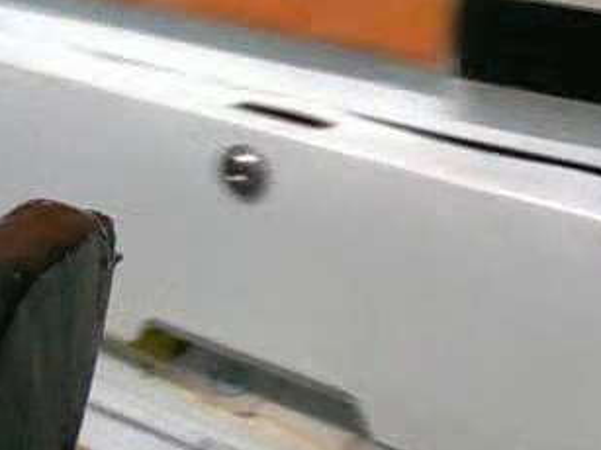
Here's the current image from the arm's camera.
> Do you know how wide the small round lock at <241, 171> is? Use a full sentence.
The width across the small round lock at <241, 171> works out to 22 mm.
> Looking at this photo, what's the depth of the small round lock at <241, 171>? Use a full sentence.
From the lens, the small round lock at <241, 171> is about 312 mm away.
